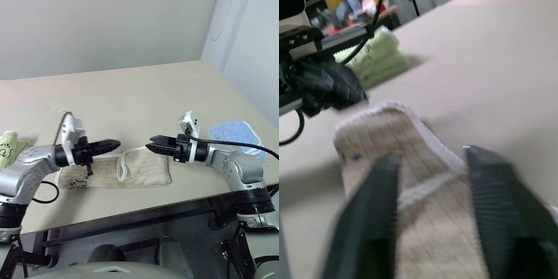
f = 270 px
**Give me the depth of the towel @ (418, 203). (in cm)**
22.4cm.

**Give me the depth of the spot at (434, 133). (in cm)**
29.7cm.

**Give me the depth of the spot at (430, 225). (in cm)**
20.4cm.

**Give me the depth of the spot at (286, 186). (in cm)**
31.4cm.

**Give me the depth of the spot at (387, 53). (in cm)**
48.8cm.

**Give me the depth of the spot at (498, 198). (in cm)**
7.1cm.

